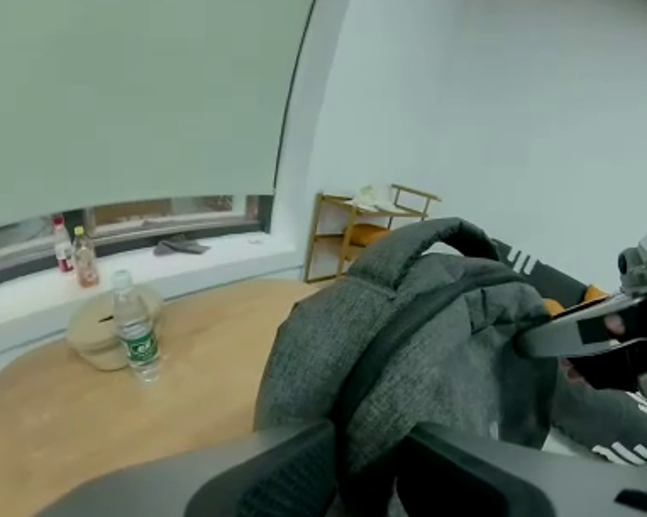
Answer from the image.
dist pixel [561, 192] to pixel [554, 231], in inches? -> Measured point to point, pixel [561, 192] and pixel [554, 231] are 11.3 inches apart.
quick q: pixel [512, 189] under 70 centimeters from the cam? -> nope
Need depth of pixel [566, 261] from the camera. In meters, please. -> The distance from the camera to pixel [566, 261] is 1.363 meters.
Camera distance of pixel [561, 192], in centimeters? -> In camera coordinates, pixel [561, 192] has a depth of 135.0 centimeters.
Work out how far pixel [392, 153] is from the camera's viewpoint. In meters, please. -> Seen from the camera, pixel [392, 153] lies at a depth of 1.759 meters.
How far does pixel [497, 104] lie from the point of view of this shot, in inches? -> The distance between the lens and pixel [497, 104] is 62.4 inches.
